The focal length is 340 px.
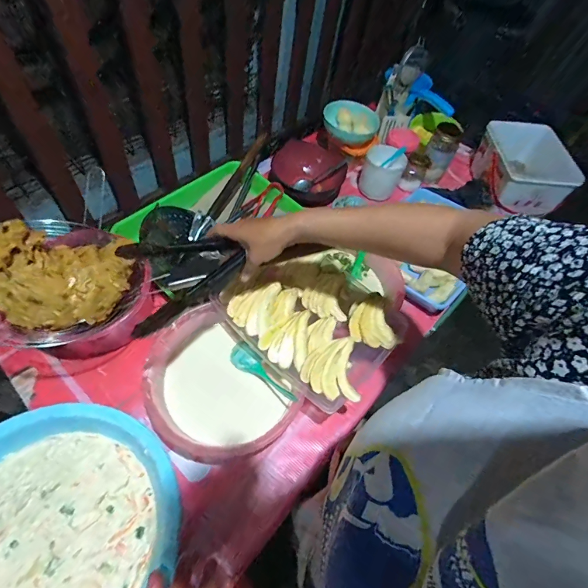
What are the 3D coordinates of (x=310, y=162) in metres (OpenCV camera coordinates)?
(0.041, -0.333, 0.859)

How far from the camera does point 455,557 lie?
0.537 feet

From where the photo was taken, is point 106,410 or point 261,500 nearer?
point 106,410

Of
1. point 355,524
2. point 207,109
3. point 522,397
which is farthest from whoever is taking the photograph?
point 207,109

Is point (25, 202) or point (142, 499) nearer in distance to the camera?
point (142, 499)

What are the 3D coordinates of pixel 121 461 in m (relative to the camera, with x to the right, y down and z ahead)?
(-0.223, 0.217, 0.440)

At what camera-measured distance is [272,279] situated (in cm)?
58.7

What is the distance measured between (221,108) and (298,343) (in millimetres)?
1113

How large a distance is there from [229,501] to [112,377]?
27.6 centimetres

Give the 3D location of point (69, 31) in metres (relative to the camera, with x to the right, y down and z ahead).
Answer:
(-0.610, -0.712, 0.922)

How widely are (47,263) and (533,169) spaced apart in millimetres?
1115

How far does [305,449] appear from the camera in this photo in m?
0.518

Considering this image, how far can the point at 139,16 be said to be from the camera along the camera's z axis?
95.6cm

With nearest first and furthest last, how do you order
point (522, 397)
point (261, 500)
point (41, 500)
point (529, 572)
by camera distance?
point (529, 572)
point (522, 397)
point (41, 500)
point (261, 500)

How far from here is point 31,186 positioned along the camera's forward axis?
1004 millimetres

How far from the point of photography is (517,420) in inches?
7.84

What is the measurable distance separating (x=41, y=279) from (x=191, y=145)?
98.8 centimetres

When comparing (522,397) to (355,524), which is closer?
(522,397)

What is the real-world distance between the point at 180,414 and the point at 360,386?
0.290 m

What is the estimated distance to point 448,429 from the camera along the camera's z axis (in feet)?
0.759

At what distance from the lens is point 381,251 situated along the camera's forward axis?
0.416 metres

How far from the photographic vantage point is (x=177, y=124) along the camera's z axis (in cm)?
120.4

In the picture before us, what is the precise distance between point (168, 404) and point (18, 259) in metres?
0.290
